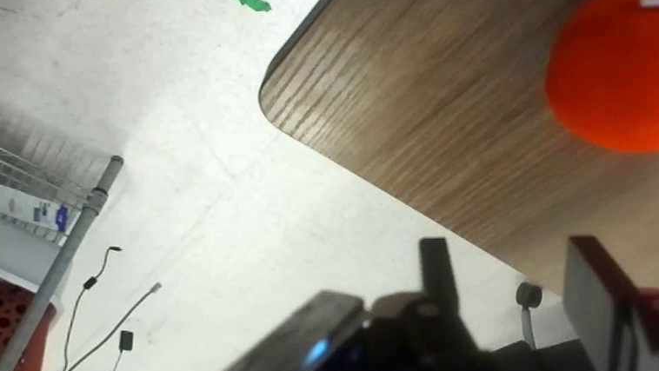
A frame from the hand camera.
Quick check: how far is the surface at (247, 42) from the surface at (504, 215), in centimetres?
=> 101.1 cm
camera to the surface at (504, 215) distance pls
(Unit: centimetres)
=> 28.3 cm
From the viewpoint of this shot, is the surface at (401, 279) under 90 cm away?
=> No
